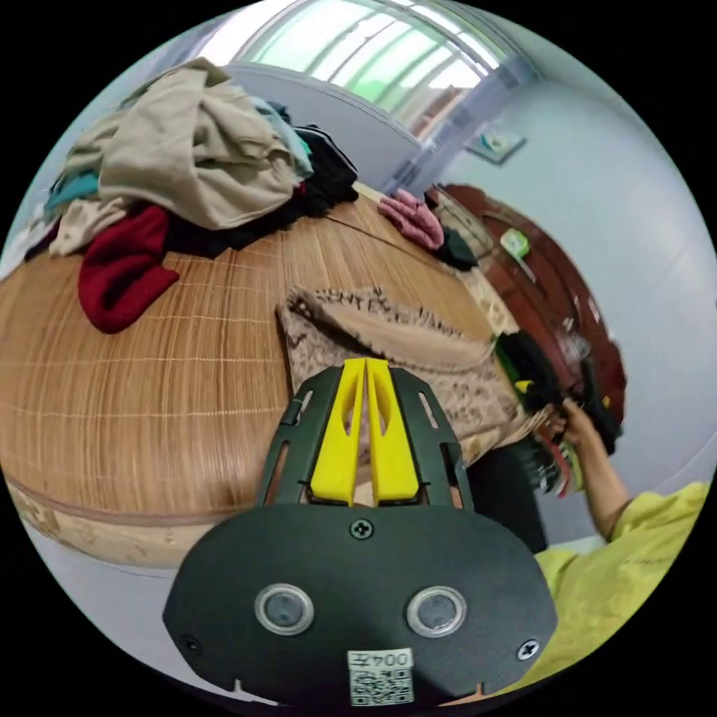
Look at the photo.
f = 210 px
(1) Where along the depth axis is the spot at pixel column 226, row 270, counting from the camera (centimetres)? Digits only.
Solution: 39
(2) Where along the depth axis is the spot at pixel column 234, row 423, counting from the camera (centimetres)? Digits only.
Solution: 27
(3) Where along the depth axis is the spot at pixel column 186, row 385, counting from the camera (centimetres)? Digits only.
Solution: 25
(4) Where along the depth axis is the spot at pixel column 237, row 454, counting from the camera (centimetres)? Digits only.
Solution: 25
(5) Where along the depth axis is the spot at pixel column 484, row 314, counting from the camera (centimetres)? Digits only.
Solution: 129
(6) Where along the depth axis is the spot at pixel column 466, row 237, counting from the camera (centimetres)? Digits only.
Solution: 155
